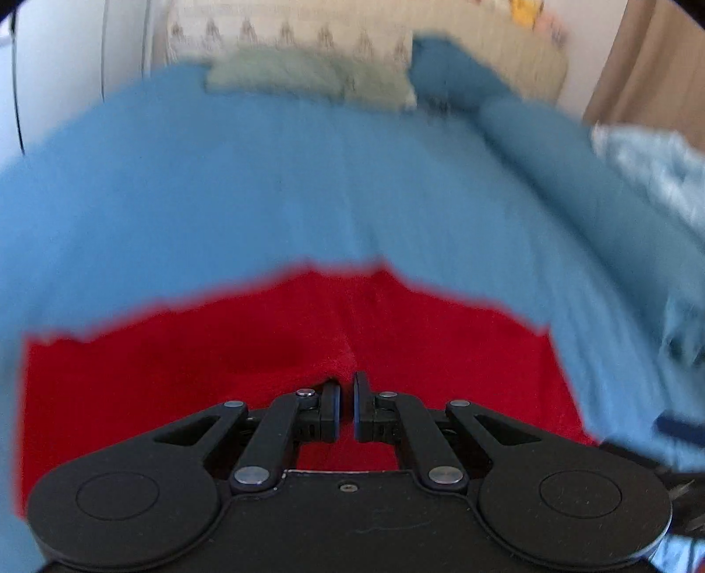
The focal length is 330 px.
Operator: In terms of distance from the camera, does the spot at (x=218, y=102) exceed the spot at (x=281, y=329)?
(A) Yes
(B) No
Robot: (A)
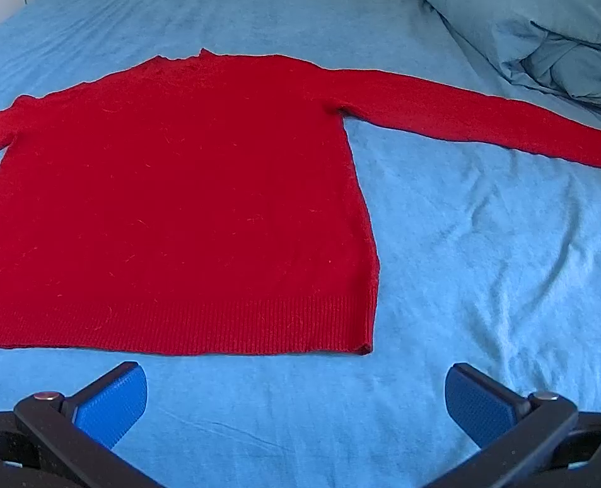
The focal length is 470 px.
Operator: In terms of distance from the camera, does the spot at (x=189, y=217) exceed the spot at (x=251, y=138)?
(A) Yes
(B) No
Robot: (B)
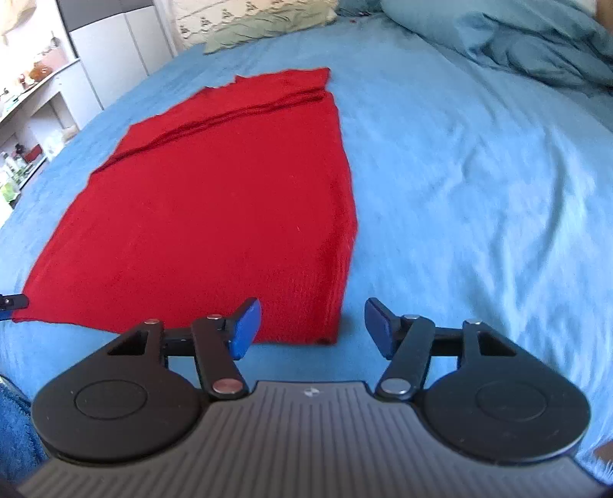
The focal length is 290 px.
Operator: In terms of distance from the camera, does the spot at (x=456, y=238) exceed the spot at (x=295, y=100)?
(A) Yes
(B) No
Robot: (B)
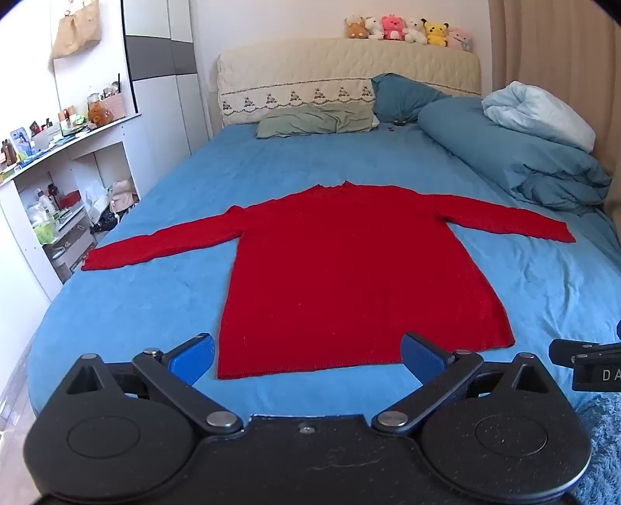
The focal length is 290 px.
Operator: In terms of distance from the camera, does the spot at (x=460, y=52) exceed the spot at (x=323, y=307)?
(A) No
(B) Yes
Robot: (B)
